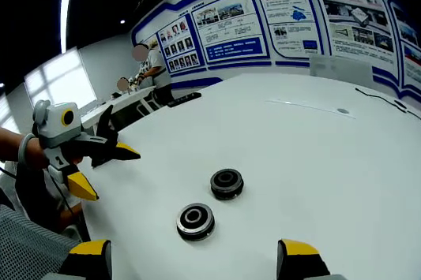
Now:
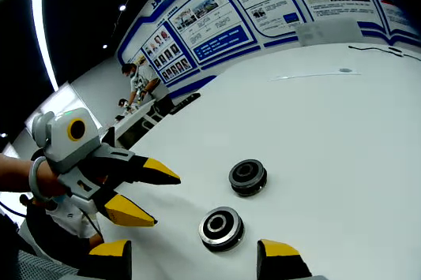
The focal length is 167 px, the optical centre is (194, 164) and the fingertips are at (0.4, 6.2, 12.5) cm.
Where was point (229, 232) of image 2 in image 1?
[202, 225]
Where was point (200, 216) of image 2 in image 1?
[179, 207]
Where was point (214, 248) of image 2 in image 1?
[186, 236]
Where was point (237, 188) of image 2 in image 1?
[215, 190]
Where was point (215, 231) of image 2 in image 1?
[190, 222]
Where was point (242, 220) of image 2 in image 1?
[214, 218]
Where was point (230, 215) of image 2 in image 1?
[205, 212]
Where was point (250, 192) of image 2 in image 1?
[226, 197]
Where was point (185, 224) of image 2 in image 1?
[164, 210]
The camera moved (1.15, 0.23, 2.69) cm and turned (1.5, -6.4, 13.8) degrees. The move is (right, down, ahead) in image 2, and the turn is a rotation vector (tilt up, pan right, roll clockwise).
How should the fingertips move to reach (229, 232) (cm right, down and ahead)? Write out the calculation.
In image 1: (202, 225)
Lens distortion: small
Corrected for the turn = (202, 225) rotated by (-1.5, 6.4, -13.8) degrees = (236, 225)
Parallax in x = 236 − 229 = 7 px, too small to triangulate
Depth by eye ≈ 13.2 cm
Right of the camera ≈ 3.0 cm
Down from the camera ≈ 5.9 cm
From the fingertips = (right, down, depth) − fingertips = (3.0, 5.9, 13.2) − (0.4, 6.2, 12.5) = (2.6, -0.3, 0.7) cm
Would the fingertips close on that exact spot? maybe
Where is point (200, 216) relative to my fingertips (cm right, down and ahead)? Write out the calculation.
In image 1: (179, 207)
Lens distortion: small
Corrected for the turn = (179, 207) rotated by (-1.5, 6.4, -13.8) degrees = (209, 212)
Parallax in x = 209 − 200 = 9 px, too small to triangulate
Depth by eye ≈ 19.0 cm
Right of the camera ≈ 0.7 cm
Down from the camera ≈ 6.2 cm
From the fingertips = (right, down, depth) − fingertips = (0.7, 6.2, 19.0) − (0.4, 6.2, 12.5) = (0.3, 0.0, 6.5) cm
Would the fingertips close on that exact spot? no
